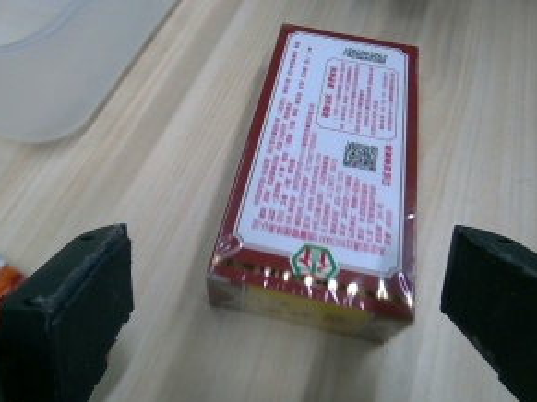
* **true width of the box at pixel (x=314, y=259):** 5.6 cm
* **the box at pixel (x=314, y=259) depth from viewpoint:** 11.5 cm
